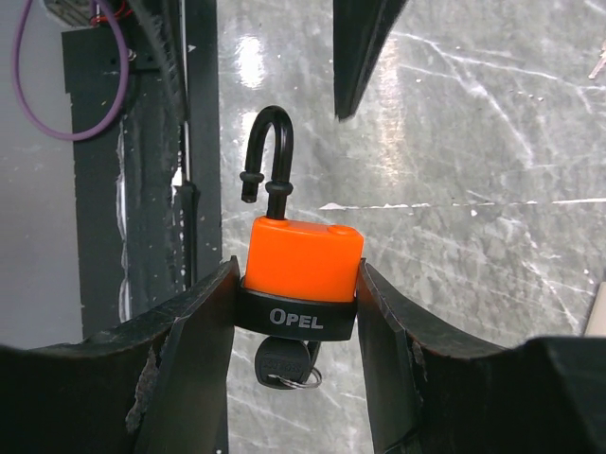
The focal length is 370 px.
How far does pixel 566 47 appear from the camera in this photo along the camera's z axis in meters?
0.357

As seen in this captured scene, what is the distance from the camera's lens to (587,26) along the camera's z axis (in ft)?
1.167

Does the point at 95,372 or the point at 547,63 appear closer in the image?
the point at 95,372

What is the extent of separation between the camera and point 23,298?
402mm

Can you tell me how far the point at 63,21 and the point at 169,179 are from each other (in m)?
0.205

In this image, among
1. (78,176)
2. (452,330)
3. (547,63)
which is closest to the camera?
(452,330)

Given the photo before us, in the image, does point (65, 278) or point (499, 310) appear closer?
point (499, 310)

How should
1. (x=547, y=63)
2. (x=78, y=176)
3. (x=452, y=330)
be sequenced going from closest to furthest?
(x=452, y=330), (x=547, y=63), (x=78, y=176)

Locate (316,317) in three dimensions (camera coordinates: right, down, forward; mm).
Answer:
(3, 34, 136)

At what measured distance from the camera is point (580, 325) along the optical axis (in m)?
0.359

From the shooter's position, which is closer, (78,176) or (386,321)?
(386,321)

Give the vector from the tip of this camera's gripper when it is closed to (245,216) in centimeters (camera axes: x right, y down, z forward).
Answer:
(-6.1, -2.8, 23.6)

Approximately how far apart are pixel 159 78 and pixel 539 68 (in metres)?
0.383

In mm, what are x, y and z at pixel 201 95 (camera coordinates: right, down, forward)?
(-115, -138, 392)

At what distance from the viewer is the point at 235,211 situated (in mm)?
386

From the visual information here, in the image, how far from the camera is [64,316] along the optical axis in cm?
39.8

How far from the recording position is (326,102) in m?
0.377

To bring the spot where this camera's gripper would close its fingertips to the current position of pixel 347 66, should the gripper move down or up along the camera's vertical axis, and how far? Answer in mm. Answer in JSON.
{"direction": "up", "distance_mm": 85}

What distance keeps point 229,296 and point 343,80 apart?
0.104 metres

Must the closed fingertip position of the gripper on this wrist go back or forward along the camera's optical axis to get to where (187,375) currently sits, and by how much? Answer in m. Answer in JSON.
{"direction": "back", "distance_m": 0.066}

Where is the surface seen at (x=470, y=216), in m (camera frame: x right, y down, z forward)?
(0.158, -0.009, 0.367)

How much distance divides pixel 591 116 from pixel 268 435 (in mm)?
453

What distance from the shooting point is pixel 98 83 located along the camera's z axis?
390 mm

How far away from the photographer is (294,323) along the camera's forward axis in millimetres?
136

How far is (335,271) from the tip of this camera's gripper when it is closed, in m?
0.020

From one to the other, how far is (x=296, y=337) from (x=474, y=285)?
285mm

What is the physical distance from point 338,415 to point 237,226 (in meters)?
0.220
